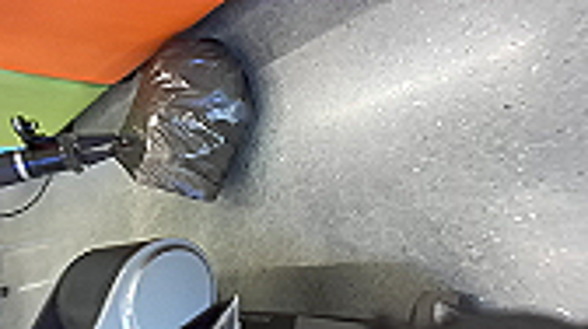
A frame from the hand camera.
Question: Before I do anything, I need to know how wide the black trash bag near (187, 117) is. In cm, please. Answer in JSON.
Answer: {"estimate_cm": 21.1}

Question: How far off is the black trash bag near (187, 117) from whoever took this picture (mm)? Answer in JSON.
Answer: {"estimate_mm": 589}

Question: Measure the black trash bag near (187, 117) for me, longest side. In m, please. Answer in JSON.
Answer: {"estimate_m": 0.297}

